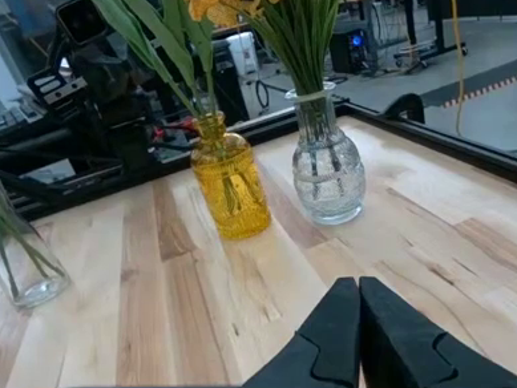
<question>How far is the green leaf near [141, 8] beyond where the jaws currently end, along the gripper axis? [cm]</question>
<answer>29.0 centimeters</answer>
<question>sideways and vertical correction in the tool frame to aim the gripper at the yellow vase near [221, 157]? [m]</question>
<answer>0.106 meters left, 0.032 meters down</answer>
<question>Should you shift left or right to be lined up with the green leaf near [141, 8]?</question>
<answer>Left</answer>
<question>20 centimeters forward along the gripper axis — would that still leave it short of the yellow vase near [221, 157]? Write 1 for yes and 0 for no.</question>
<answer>1</answer>
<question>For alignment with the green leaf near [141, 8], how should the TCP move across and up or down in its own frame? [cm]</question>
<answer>15.4 centimeters left, 9.9 centimeters up</answer>
